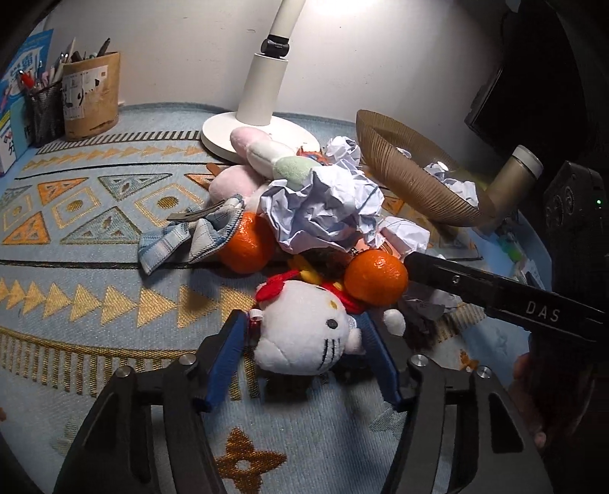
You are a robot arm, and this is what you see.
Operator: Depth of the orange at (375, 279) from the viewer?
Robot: Approximately 12.2 cm.
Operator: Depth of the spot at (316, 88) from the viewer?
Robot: Approximately 32.2 cm.
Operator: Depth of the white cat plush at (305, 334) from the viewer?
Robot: Approximately 9.7 cm.
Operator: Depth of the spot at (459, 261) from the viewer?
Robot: Approximately 26.6 cm.
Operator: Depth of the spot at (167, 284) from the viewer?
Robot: Approximately 13.0 cm.
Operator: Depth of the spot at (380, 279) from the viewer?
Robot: Approximately 12.2 cm.
